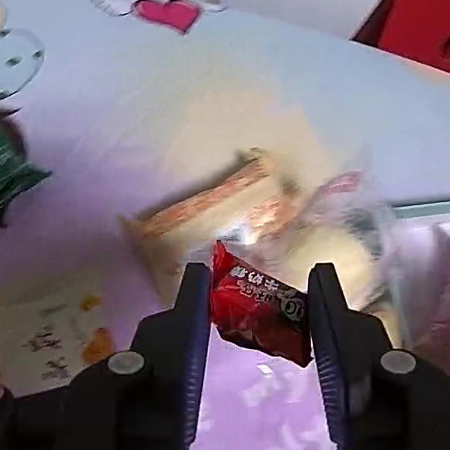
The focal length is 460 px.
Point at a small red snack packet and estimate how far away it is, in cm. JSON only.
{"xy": [257, 308], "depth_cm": 11.8}
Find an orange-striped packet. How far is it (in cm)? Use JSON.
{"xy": [213, 215], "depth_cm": 22.8}
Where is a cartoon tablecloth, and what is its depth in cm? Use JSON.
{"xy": [123, 95], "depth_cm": 28.9}
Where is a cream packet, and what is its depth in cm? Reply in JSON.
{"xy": [55, 331], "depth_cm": 18.2}
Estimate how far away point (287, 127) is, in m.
0.329
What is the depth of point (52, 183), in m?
0.238
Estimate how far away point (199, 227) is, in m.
0.224
